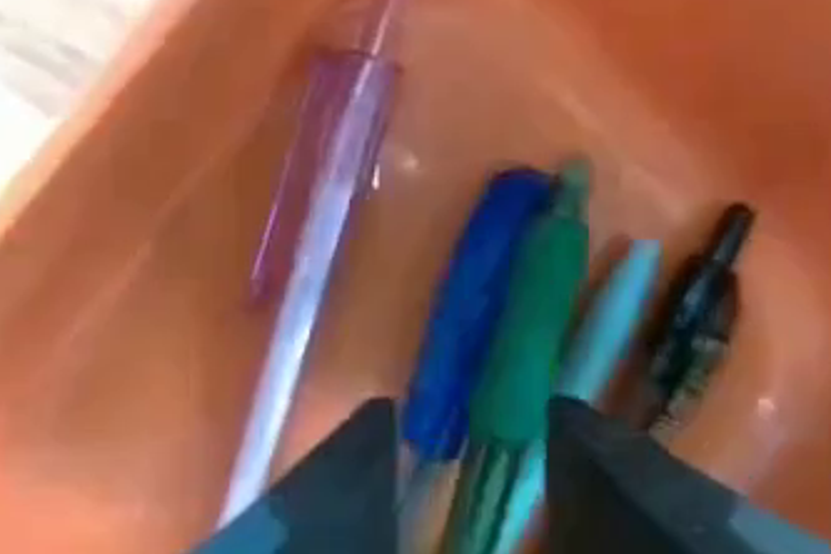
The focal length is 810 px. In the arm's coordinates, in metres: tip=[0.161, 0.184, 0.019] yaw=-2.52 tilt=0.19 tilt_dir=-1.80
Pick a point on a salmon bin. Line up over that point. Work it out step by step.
Salmon bin: pixel (91, 415)
Going straight down, the gripper lands at: (444, 363)
Gap right in the picture: about -0.059 m
Gap up in the picture: about -0.008 m
Picture right, in the arm's axes = (cos(yaw), sin(yaw)) = (cos(-2.52), sin(-2.52)) = (-0.813, -0.582)
Picture up, in the arm's axes = (-sin(yaw), cos(yaw)) = (0.582, -0.813)
Move = gap right * picture right + gap up * picture up = -0.059 * (-0.813, -0.582) + (-0.008) * (0.582, -0.813) = (0.043, 0.041) m
Goal = tip + move = (0.161, 0.184) + (0.043, 0.041) = (0.204, 0.225) m
Distance to move = sqrt(0.043^2 + 0.041^2) = 0.059 m
Lined up already (within 0.02 m)? 0.059 >= 0.02, so no
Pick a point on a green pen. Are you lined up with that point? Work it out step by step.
Green pen: pixel (540, 303)
Going straight down, the gripper lands at: (444, 363)
Gap right in the picture: about 0.015 m
Gap up in the picture: about 0.010 m
Picture right, in the arm's axes = (cos(yaw), sin(yaw)) = (cos(-2.52), sin(-2.52)) = (-0.813, -0.582)
Picture up, in the arm's axes = (-sin(yaw), cos(yaw)) = (0.582, -0.813)
Move = gap right * picture right + gap up * picture up = 0.015 * (-0.813, -0.582) + 0.010 * (0.582, -0.813) = (-0.006, -0.017) m
Goal = tip + move = (0.161, 0.184) + (-0.006, -0.017) = (0.155, 0.167) m
Distance to move = sqrt((-0.006)^2 + (-0.017)^2) = 0.018 m
Lined up (within 0.02 m)? 0.018 < 0.02, so yes
